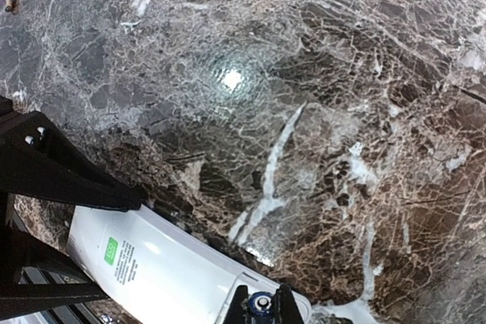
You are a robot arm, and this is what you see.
How far must the jaws travel forward to reach the level of the green ECO sticker? Round it. Answer: 3 centimetres
The green ECO sticker, left of the hand or right of it? Answer: left
